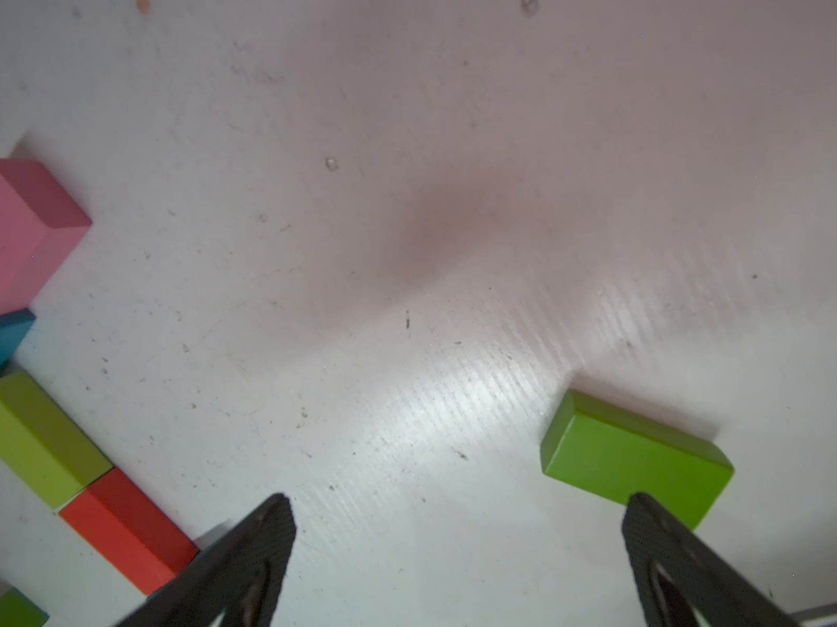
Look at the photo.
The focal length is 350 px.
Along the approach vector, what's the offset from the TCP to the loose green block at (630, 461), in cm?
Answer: roughly 3.0cm
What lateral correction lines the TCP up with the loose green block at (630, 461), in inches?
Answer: right 2.3in
